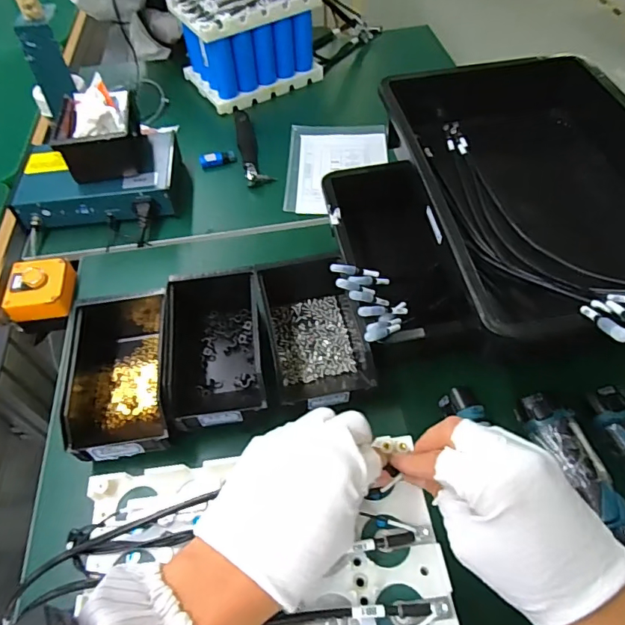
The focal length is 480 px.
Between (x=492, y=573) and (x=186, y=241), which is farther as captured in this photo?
(x=186, y=241)

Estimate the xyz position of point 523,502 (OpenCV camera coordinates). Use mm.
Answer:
(114, 102, 263)

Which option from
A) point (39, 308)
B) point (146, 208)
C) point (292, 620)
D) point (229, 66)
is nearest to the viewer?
point (292, 620)

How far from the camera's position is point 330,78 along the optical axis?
40.07 inches

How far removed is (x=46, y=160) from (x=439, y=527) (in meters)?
0.746

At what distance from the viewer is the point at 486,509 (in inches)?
10.69

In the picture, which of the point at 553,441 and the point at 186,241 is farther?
the point at 186,241

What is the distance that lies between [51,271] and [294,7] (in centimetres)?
61.7

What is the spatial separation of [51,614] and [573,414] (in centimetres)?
47.2

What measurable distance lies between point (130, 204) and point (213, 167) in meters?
0.165

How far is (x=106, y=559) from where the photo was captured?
0.322 metres

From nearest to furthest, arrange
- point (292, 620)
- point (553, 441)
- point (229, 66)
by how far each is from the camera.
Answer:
1. point (292, 620)
2. point (553, 441)
3. point (229, 66)

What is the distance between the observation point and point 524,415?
50.7 cm

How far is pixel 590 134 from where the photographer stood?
2.128 ft

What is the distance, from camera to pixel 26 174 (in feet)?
2.312

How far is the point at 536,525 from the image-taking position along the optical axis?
0.858 feet

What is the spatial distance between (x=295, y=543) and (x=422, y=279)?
16.23 inches

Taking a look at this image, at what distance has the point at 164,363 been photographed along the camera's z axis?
1.622 ft

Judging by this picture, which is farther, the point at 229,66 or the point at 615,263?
the point at 229,66

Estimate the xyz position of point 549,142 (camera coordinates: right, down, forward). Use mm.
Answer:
(338, -243, 691)

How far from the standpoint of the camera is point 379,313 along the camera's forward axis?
51.0cm

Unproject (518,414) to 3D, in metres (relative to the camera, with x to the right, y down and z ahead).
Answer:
(0.217, 0.108, 0.514)

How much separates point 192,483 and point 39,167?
0.605 meters
